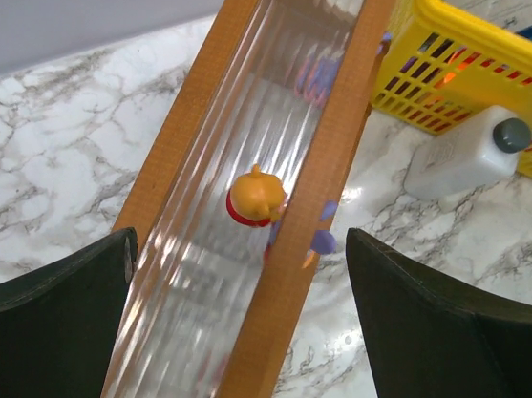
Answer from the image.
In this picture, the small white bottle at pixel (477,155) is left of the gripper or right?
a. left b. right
b
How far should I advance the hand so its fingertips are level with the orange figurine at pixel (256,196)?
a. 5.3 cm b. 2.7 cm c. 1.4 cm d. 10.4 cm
b
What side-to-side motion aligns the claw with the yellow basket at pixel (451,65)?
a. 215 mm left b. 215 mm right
b
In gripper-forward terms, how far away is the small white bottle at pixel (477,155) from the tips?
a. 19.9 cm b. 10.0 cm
a
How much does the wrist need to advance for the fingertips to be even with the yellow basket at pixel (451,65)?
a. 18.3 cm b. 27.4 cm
b
